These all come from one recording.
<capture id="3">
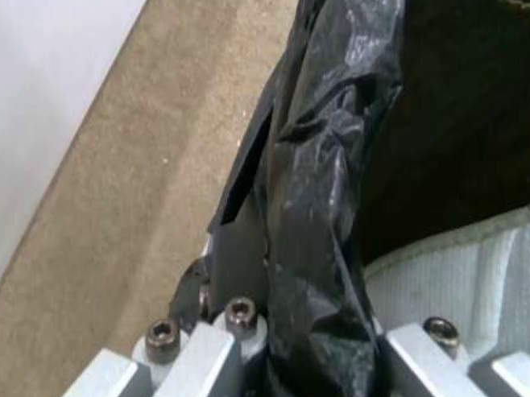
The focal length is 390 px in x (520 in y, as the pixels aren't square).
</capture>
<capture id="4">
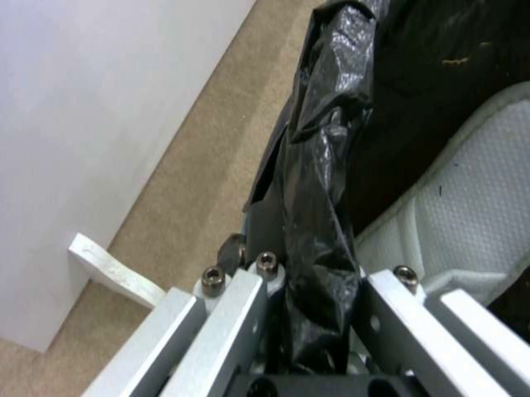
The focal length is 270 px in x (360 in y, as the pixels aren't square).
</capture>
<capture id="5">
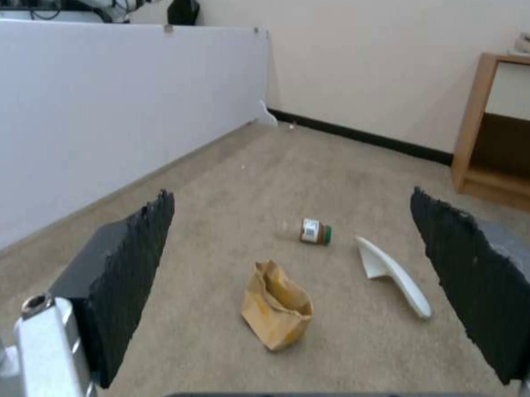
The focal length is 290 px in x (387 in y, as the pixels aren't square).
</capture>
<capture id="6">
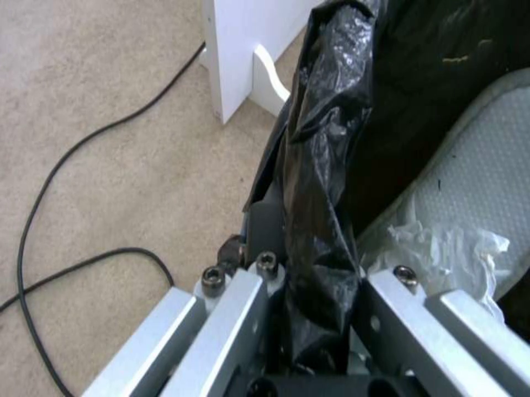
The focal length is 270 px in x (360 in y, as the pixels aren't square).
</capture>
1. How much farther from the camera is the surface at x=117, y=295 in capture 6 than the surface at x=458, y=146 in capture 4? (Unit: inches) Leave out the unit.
10.5
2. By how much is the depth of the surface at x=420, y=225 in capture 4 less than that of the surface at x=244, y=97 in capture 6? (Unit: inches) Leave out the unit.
15.0
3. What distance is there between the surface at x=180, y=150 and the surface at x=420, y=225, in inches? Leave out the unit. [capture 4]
20.4
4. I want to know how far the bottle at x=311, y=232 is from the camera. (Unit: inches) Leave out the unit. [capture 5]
34.6
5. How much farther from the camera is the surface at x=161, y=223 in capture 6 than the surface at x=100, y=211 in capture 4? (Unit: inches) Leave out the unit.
3.0
